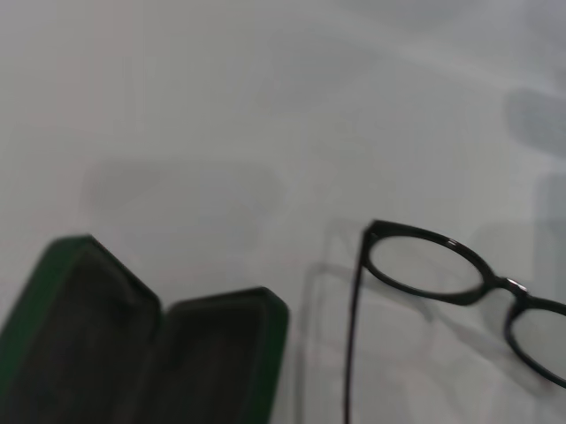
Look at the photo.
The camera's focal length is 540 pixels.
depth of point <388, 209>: 314 mm
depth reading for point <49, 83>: 315 mm
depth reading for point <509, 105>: 376 mm
